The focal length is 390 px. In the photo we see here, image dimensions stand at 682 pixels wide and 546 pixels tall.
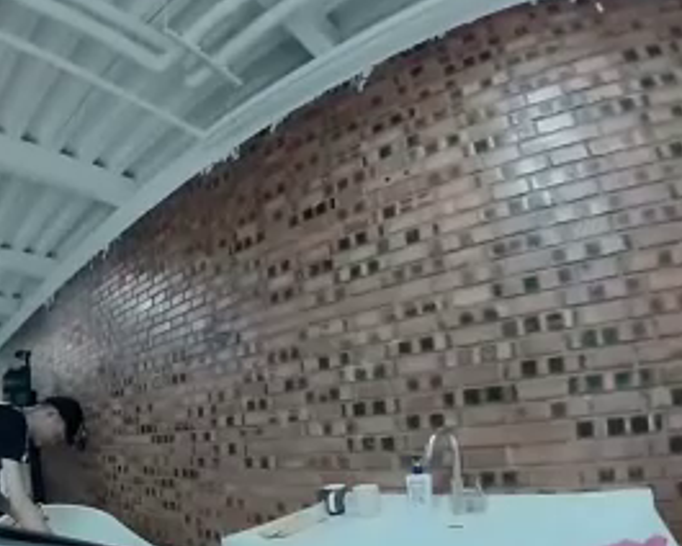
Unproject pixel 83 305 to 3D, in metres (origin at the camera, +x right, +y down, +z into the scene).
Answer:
(-1.905, 0.161, 2.606)

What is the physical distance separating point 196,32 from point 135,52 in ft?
0.965

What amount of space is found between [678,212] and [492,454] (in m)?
0.848

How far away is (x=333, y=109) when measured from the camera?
1.651m

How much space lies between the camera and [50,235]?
299.3cm

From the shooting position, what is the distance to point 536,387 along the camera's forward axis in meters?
0.958

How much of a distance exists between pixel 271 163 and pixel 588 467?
1.659 metres

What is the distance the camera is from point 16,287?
143.23 inches

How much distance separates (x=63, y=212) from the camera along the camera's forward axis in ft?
9.014

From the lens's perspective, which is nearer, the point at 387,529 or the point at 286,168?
the point at 387,529

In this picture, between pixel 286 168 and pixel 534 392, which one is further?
pixel 286 168

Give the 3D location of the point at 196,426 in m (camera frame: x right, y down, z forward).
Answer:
(-0.670, 0.679, 1.624)

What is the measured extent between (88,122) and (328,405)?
6.887 ft

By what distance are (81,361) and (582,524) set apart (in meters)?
3.030

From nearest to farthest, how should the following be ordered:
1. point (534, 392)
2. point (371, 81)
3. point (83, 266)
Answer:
1. point (534, 392)
2. point (371, 81)
3. point (83, 266)

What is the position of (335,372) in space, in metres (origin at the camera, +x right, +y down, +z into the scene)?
(-0.018, 0.338, 1.309)

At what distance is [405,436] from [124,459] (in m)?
1.763

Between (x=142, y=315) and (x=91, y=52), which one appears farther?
(x=142, y=315)

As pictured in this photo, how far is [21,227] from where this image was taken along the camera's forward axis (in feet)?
9.059

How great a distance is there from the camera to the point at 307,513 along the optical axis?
1040 mm

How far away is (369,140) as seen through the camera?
4.924 ft

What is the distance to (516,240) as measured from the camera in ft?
3.634

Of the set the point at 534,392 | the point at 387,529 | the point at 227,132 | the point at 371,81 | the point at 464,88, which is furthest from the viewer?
the point at 227,132
